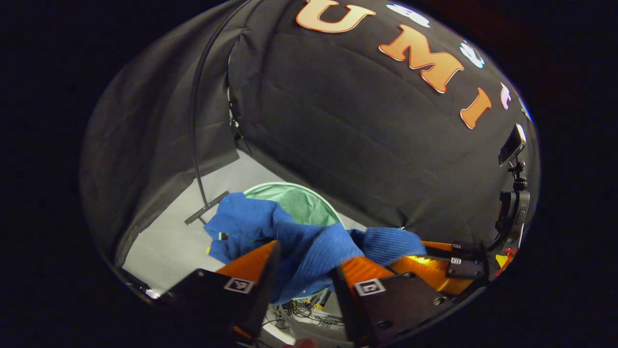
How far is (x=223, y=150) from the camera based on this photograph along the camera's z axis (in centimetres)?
74.7

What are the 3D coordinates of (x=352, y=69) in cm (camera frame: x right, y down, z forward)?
(17.3, -47.5, 44.9)

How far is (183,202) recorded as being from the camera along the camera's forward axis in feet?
1.957

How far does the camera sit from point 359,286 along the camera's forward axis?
0.066m

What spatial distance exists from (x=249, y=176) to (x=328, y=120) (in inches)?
20.89

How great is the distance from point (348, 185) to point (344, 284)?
786 millimetres

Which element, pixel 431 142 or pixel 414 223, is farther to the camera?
pixel 414 223

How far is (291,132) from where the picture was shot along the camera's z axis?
28.35 inches

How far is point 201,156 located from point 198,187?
18.7 cm

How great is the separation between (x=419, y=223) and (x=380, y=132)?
25.61 inches

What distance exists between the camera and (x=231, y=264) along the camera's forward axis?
90mm

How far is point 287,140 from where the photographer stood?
0.758 meters

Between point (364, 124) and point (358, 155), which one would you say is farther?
point (358, 155)

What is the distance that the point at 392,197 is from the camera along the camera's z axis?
78.4cm

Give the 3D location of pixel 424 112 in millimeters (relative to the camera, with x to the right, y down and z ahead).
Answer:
(506, -317, 473)

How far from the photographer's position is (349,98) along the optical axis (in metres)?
0.543

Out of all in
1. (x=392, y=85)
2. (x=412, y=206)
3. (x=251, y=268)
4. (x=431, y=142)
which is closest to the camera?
(x=251, y=268)

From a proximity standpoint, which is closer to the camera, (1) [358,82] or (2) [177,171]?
(1) [358,82]

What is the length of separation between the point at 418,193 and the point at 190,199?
1206 mm

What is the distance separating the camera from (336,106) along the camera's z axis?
581 millimetres

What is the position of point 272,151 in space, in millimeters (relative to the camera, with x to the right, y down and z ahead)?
(-200, -157, 829)

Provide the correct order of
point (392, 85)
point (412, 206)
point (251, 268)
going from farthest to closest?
point (412, 206) → point (392, 85) → point (251, 268)

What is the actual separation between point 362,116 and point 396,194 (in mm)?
513
